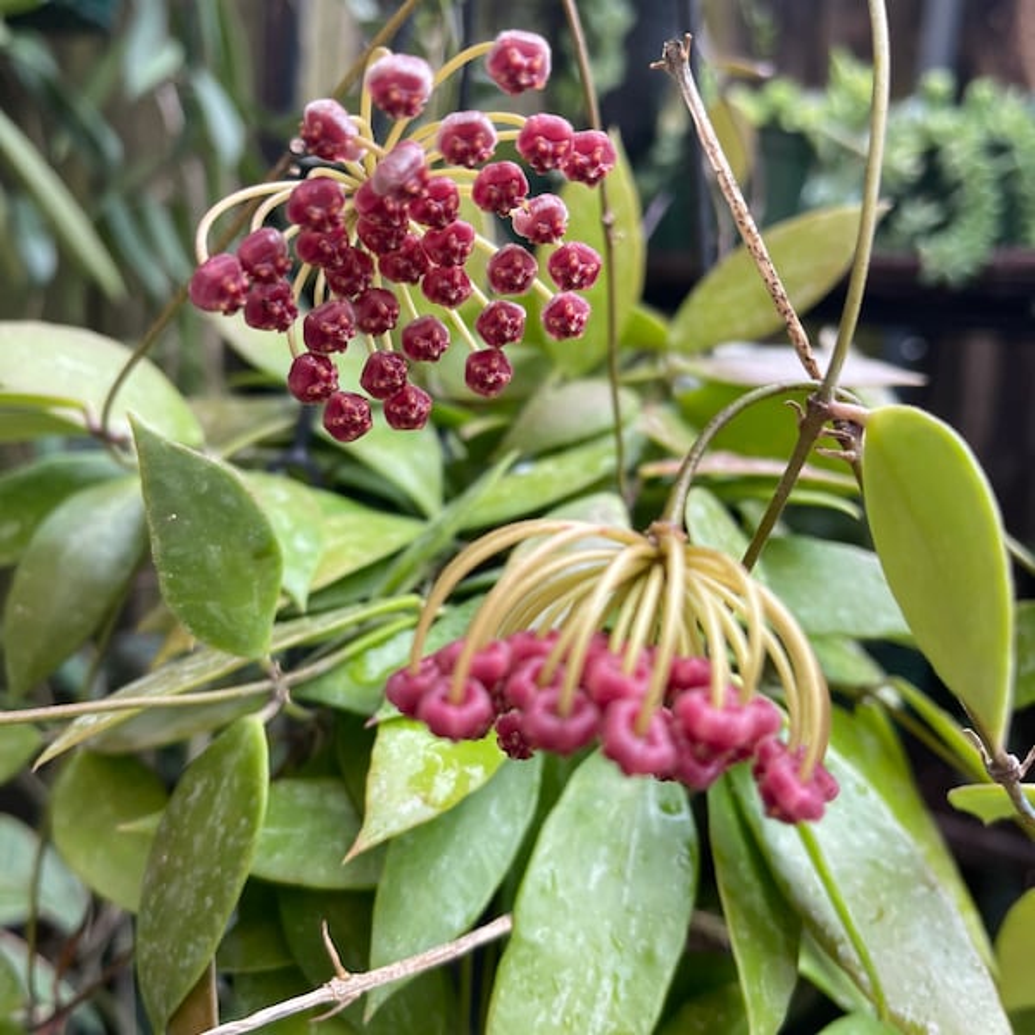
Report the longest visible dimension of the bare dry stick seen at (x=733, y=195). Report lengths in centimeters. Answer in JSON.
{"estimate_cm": 6.1}
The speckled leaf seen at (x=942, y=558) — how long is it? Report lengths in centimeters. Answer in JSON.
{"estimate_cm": 5.2}
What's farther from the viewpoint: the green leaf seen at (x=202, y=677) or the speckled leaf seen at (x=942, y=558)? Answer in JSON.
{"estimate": "green leaf"}
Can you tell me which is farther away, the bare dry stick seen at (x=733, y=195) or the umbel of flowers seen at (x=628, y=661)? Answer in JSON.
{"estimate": "bare dry stick"}
